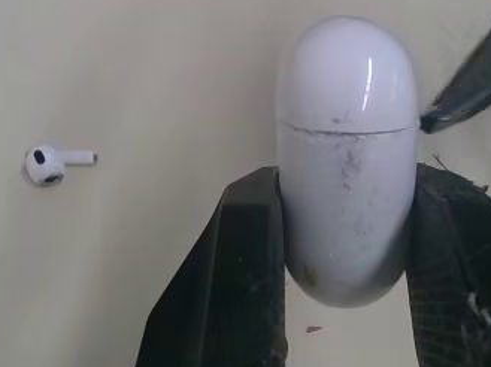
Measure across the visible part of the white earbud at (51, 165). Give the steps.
True size ≈ 2.8 cm
Edge pixels: (26, 165), (93, 165)
Size in the image = 93 − 26 = 67 px
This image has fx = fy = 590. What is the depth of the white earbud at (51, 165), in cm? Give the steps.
Distance from the camera = focal length × true size ÷ size in the image = 590 × 2.8 ÷ 67 = 24.7 cm
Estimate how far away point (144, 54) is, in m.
0.333
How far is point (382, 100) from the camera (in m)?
0.078
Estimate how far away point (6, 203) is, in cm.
23.7
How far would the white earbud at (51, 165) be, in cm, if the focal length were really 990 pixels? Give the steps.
Distance from the camera = focal length × true size ÷ size in the image = 990 × 2.8 ÷ 67 = 41.4 cm
